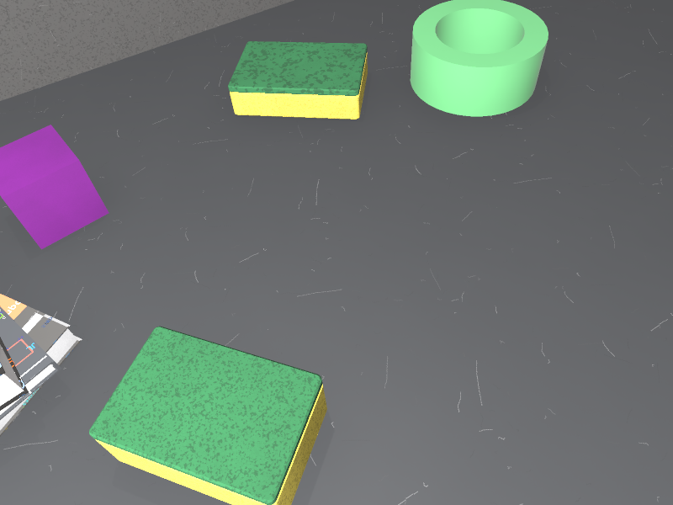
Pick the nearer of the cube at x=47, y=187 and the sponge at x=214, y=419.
The sponge is the nearer one.
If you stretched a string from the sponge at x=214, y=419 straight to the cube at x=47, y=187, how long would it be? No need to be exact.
I get 22 cm.
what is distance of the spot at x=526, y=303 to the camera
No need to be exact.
35 cm or so.
